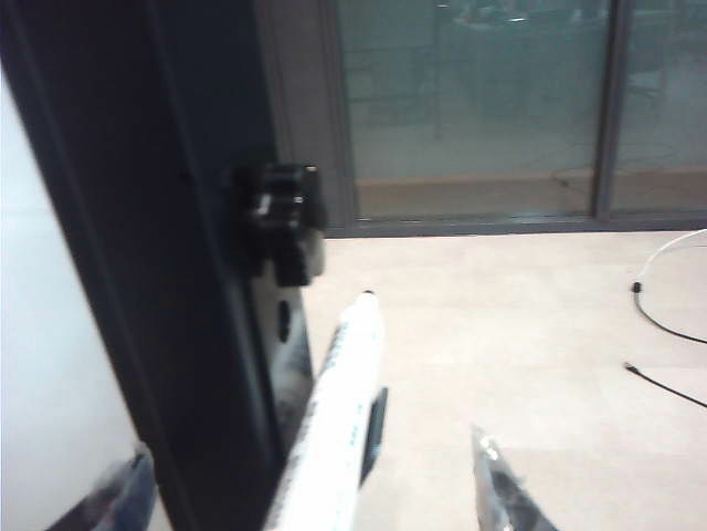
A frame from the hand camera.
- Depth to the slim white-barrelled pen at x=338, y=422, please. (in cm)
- 10.9 cm
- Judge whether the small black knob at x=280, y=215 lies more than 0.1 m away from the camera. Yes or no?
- no
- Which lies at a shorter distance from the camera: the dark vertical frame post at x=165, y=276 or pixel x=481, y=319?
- the dark vertical frame post at x=165, y=276
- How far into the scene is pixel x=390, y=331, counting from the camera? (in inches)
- 64.5 in
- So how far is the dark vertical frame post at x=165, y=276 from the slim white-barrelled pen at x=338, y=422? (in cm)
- 5.0 cm
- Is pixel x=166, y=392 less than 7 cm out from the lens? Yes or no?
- no
